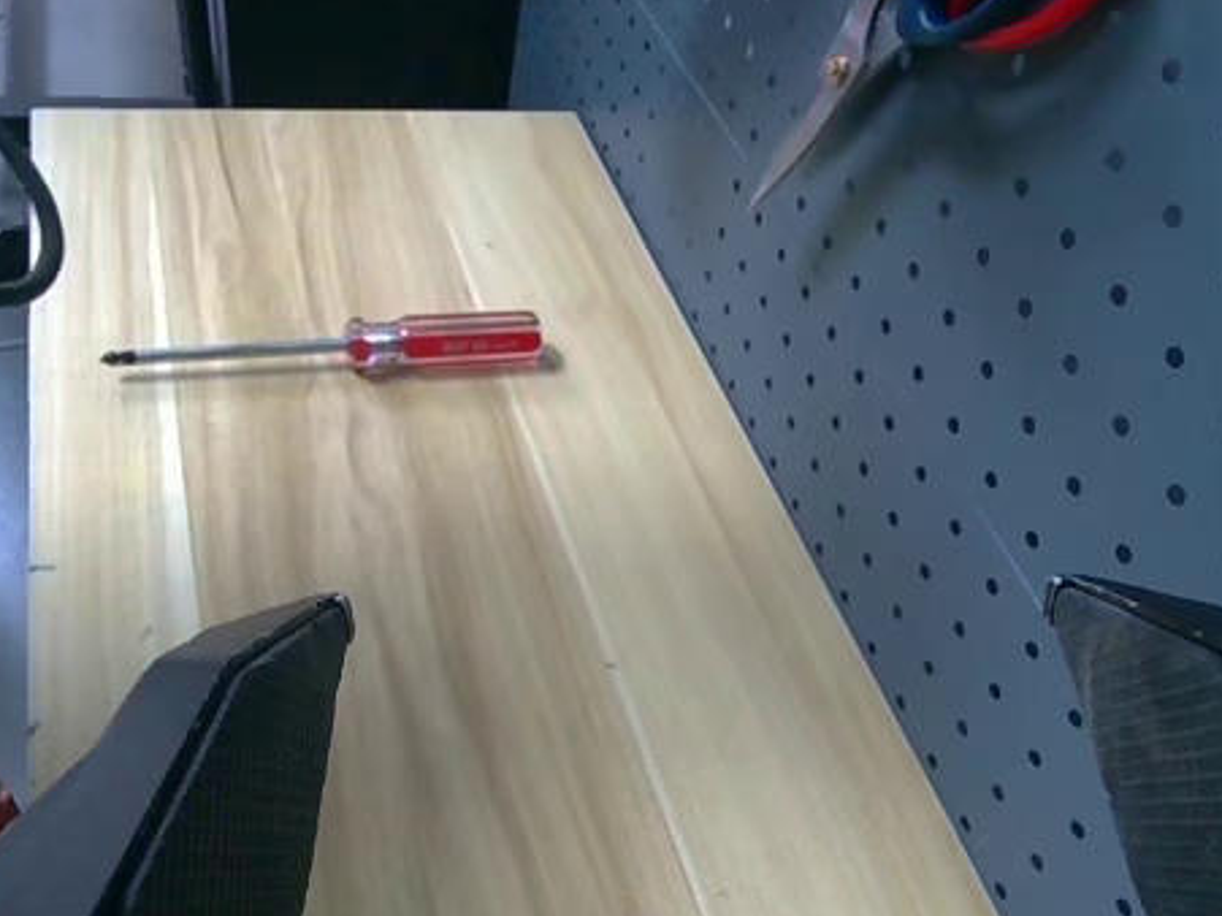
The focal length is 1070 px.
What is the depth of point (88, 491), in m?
0.390
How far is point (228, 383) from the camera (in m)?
0.439
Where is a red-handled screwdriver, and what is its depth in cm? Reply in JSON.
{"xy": [497, 340], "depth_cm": 46.7}
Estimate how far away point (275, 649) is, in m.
0.087
